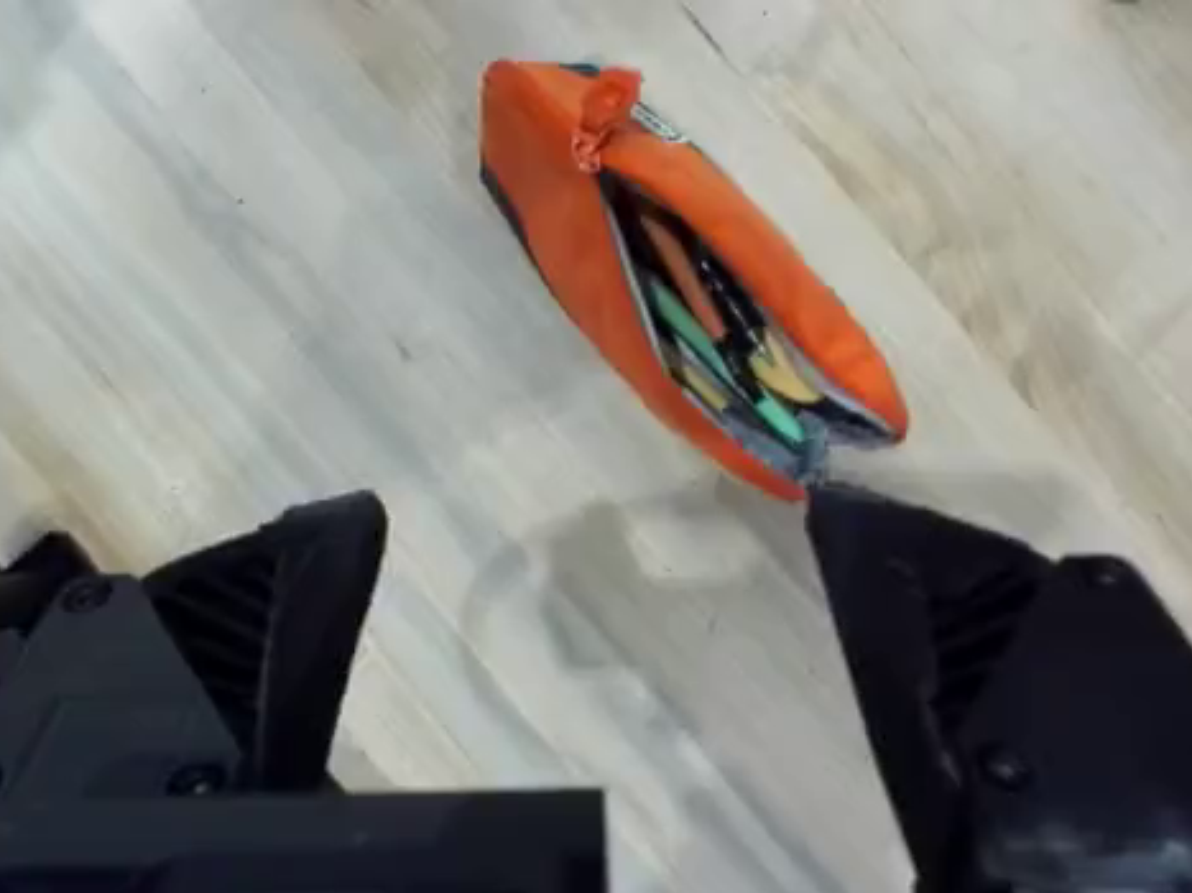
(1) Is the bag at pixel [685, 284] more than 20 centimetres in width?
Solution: No.
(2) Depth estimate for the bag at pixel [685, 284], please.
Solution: 40.7 centimetres.
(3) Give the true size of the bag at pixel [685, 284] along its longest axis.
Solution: 21.6 centimetres.
